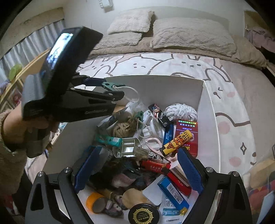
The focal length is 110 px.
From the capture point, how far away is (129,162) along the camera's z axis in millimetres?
185

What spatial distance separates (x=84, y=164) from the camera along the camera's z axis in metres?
0.078

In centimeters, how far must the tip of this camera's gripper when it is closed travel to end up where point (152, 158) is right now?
8.2

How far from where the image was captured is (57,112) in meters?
0.086

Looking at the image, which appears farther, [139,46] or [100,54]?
[100,54]

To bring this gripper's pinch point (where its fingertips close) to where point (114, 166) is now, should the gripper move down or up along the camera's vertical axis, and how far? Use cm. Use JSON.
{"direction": "down", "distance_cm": 5.0}

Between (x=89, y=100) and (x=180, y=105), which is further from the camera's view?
(x=180, y=105)

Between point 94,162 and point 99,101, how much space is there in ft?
0.254

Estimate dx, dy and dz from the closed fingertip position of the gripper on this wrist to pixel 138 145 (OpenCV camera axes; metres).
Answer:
(-0.002, 0.022, 0.099)

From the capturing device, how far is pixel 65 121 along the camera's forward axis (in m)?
0.098

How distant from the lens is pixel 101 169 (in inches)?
7.43

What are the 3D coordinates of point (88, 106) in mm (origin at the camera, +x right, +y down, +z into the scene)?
(-56, -14, 109)

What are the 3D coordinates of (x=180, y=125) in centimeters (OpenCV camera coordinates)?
(10.1, 1.6, 23.8)

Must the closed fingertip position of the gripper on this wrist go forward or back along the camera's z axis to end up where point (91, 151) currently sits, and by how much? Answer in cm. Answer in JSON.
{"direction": "back", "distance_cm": 3.2}

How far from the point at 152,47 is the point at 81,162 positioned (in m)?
0.783

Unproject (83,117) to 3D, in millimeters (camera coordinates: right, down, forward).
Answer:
(-64, -2, 111)

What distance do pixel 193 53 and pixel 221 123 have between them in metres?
0.558

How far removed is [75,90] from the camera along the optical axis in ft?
0.389

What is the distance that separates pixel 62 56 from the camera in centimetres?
6.3

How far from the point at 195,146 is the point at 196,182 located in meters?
0.152

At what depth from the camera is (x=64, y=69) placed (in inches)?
2.84

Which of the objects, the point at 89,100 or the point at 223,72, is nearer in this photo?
the point at 89,100

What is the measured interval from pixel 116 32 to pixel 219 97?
3.115 feet

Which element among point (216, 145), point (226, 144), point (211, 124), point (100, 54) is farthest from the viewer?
point (100, 54)

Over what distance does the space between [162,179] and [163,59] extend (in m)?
0.586

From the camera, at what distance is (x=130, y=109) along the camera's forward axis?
290mm

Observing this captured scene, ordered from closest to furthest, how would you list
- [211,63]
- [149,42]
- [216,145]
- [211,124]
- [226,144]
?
[216,145], [211,124], [226,144], [211,63], [149,42]
